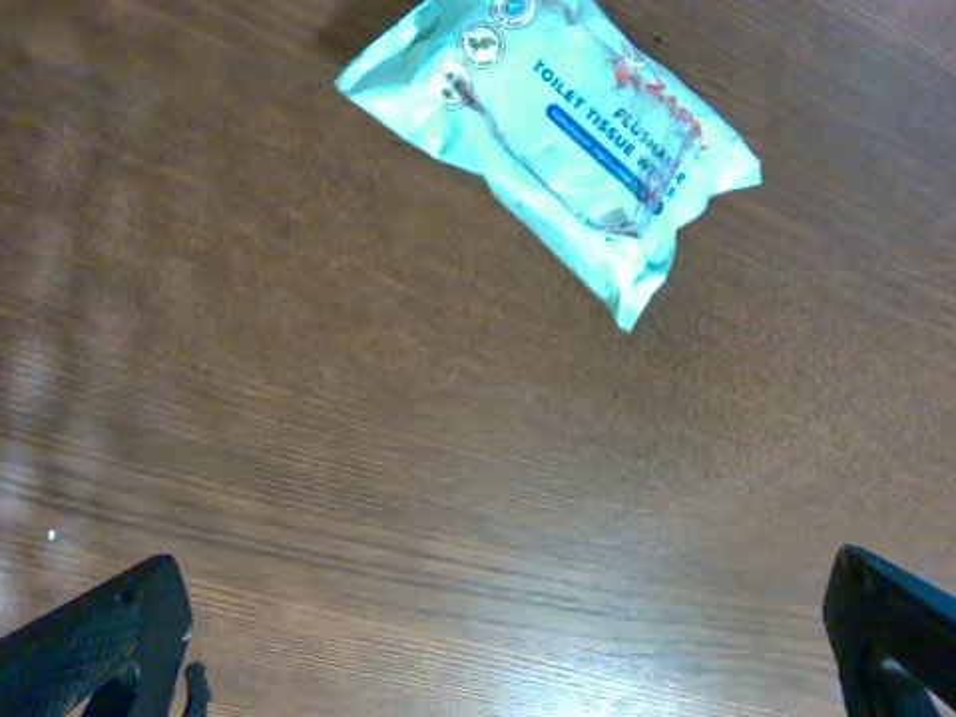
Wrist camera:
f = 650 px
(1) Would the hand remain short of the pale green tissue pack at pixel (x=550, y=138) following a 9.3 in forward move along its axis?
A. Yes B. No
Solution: B.
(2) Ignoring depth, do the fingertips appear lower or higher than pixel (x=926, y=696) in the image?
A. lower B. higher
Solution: B.
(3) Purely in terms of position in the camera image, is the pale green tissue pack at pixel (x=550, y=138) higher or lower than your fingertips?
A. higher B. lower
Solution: A.
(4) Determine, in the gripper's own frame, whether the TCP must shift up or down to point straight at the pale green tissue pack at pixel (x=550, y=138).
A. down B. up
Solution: B.
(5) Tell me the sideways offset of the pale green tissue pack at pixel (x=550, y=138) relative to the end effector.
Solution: Right: 12 mm
